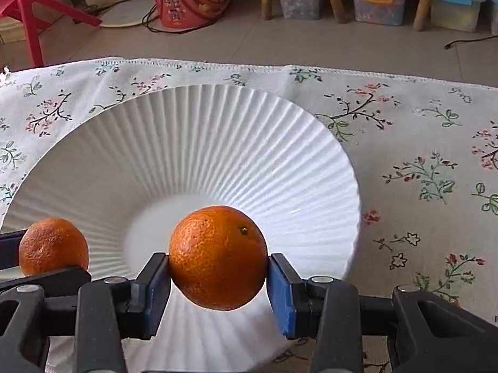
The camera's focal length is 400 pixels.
**From the camera's point of view, is the smaller orange at (x=52, y=242) or the big orange at (x=219, y=254) farther away?**
The smaller orange.

**Measured side to side, is the big orange at (x=219, y=254) larger than 50 millimetres?**
No.

